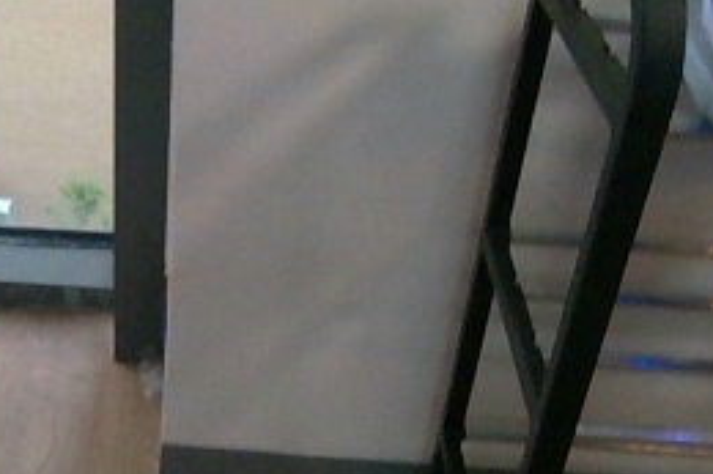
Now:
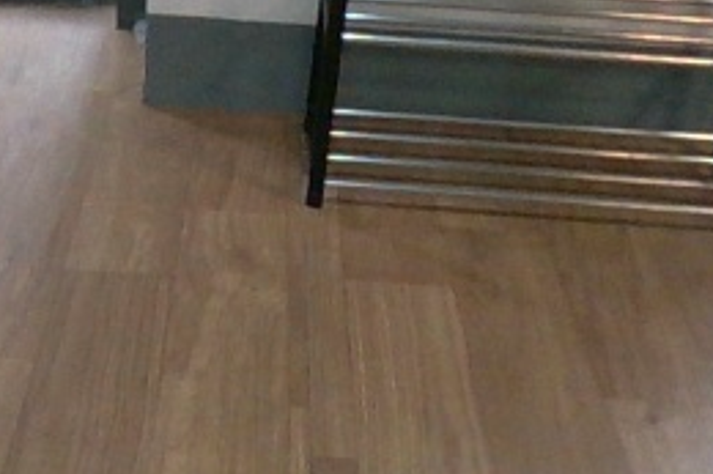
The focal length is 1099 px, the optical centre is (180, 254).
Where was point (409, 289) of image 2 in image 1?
hidden
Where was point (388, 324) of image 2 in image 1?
hidden
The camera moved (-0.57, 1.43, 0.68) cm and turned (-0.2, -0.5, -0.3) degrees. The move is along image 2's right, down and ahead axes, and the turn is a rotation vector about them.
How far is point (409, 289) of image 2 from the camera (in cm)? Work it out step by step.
Match in image 1: hidden, so can't triangulate
Depth ~ 103.2 cm
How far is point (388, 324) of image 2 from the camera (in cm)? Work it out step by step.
Match in image 1: hidden, so can't triangulate
Depth ~ 97.6 cm
